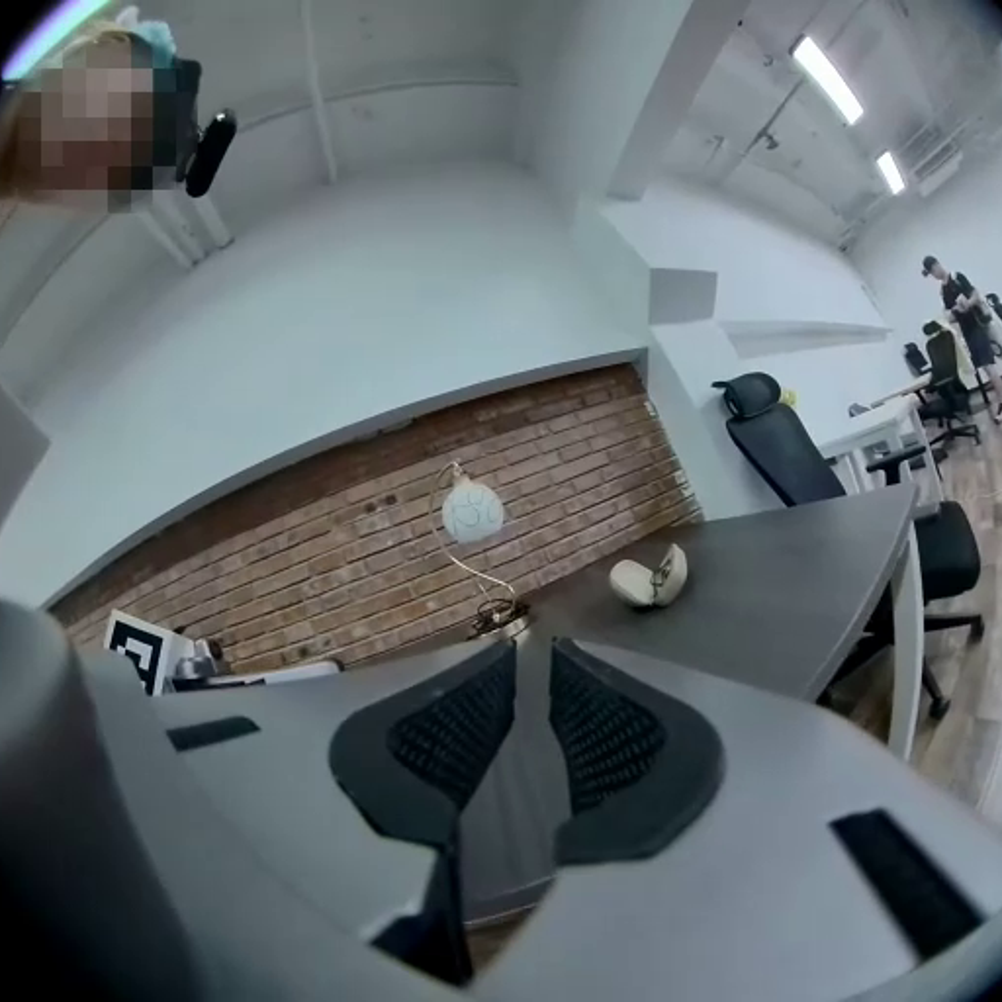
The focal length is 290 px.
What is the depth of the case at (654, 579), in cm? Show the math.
Real size ≈ 12.4 cm
Edges: (613, 592), (688, 569)
Size in pixels = √((688 - 613)² + (592 - 569)²) = 78 px
Depth = focal length · real size / size in pixels = 290 · 12.4 / 78 = 46.1 cm
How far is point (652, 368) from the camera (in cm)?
109.1
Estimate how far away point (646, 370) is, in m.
1.128
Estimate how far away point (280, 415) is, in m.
0.743
